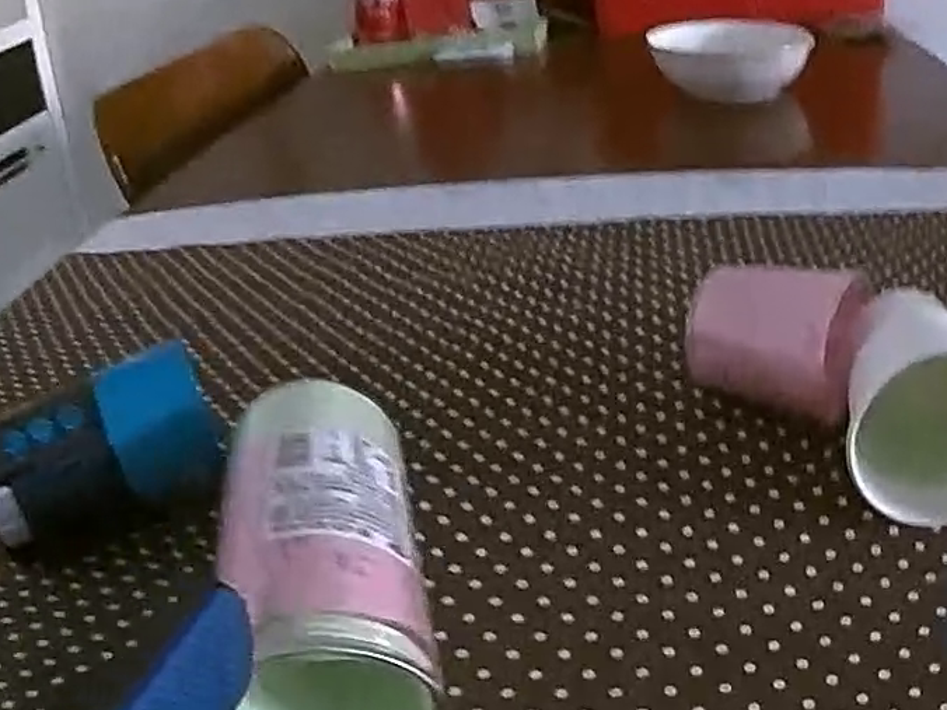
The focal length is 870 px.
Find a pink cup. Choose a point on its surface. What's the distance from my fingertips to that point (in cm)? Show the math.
Where the fingertips would meet: pixel (608, 573), depth ~ 12.9 cm
Pink cup: pixel (772, 339), depth ~ 35.2 cm
Forward = object depth - fingertip depth = 35.2 - 12.9 = 22.3 cm
Right of the fingertips ~ 6.9 cm
Down from the fingertips ~ -3.5 cm
Straight-line distance = sqrt(forward**2 + right**2 + down**2) = sqrt(22.3**2 + 6.9**2 + (-3.5)**2) = 23.6 cm
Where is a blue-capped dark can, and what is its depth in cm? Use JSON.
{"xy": [93, 444], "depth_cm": 30.3}
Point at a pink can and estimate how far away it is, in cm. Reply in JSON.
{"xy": [322, 576], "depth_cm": 22.3}
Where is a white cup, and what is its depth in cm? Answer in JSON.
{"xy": [942, 430], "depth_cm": 32.0}
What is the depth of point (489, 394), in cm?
41.2
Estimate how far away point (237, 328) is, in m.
0.490
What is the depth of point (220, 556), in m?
0.248
